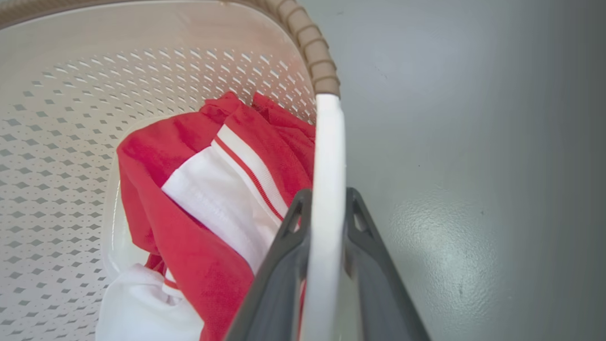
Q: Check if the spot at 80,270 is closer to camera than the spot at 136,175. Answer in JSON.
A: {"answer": false}
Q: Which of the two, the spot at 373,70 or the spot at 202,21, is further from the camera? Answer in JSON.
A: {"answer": "spot at 373,70"}
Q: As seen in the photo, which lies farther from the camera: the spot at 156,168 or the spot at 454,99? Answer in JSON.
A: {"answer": "spot at 454,99"}
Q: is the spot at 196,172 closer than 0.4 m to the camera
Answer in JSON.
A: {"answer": true}
